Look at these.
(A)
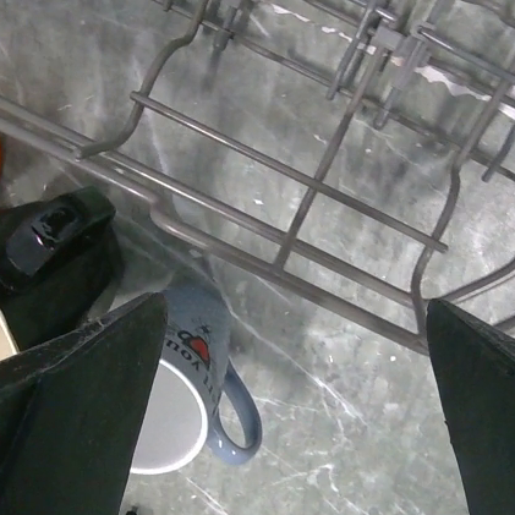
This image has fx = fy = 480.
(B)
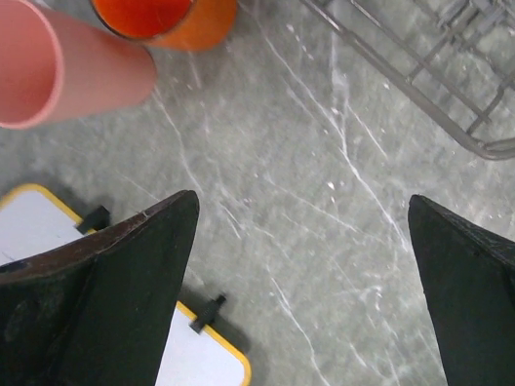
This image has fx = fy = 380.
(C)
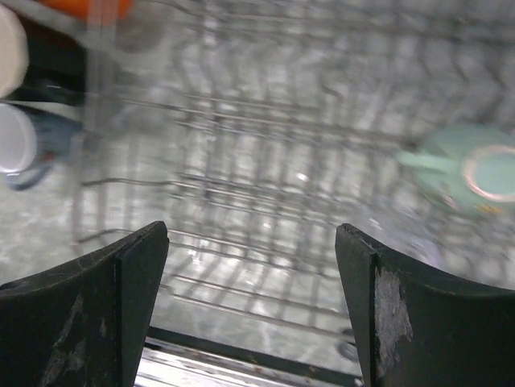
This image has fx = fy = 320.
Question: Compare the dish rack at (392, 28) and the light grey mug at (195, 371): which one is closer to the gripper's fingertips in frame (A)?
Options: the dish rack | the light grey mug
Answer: the light grey mug

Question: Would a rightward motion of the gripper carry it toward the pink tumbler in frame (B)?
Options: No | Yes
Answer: No

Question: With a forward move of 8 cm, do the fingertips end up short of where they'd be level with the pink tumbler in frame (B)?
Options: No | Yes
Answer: Yes

